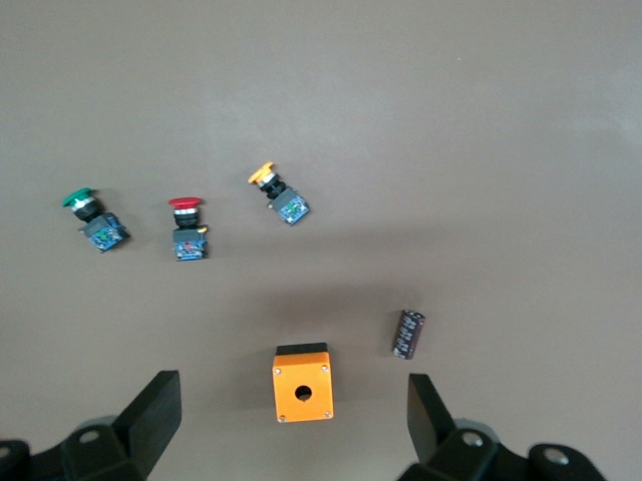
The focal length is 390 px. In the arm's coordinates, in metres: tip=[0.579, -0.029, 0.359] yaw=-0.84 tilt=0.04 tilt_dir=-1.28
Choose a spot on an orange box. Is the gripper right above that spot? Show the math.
Orange box: pixel (302, 370)
Going straight down, the gripper lands at: (304, 251)
Gap right in the image ~ -0.006 m
Gap up in the image ~ -0.143 m
Image right, in the arm's axes = (cos(yaw), sin(yaw)) = (cos(-0.84), sin(-0.84)) = (0.667, -0.745)
Image up, in the arm's axes = (-sin(yaw), cos(yaw)) = (0.745, 0.667)
Move = gap right * image right + gap up * image up = -0.006 * (0.667, -0.745) + (-0.143) * (0.745, 0.667) = (-0.111, -0.091) m
Target = tip + move = (0.579, -0.029) + (-0.111, -0.091) = (0.468, -0.120) m
Distance to move = sqrt((-0.111)**2 + (-0.091)**2) = 0.144 m
Lined up (within 0.02 m)? 0.144 >= 0.02, so no
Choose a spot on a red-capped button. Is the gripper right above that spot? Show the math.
Red-capped button: pixel (184, 202)
Going straight down, the gripper lands at: (304, 251)
Gap right in the image ~ -0.146 m
Gap up in the image ~ 0.069 m
Image right, in the arm's axes = (cos(yaw), sin(yaw)) = (cos(-0.84), sin(-0.84)) = (0.667, -0.745)
Image up, in the arm's axes = (-sin(yaw), cos(yaw)) = (0.745, 0.667)
Move = gap right * image right + gap up * image up = -0.146 * (0.667, -0.745) + 0.069 * (0.745, 0.667) = (-0.046, 0.155) m
Target = tip + move = (0.579, -0.029) + (-0.046, 0.155) = (0.533, 0.126) m
Distance to move = sqrt((-0.046)**2 + 0.155**2) = 0.162 m
Lined up (within 0.02 m)? 0.162 >= 0.02, so no
